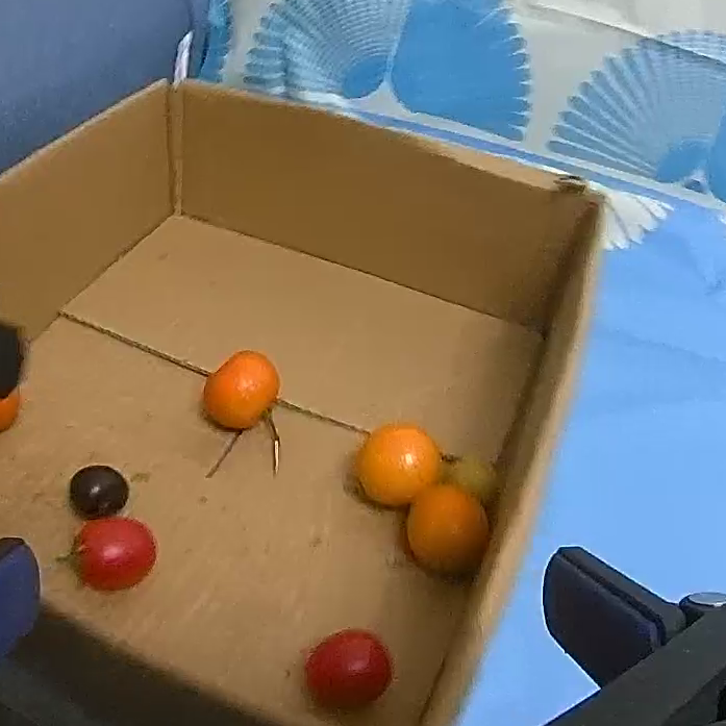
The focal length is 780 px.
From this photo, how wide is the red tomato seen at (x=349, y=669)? 3.2 centimeters or so.
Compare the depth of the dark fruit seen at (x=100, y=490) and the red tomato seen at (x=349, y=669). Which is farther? It's the dark fruit.
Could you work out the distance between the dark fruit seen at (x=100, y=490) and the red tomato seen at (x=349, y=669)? I get 13.4 centimeters.
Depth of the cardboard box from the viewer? The camera is 49.0 centimeters from the cardboard box.
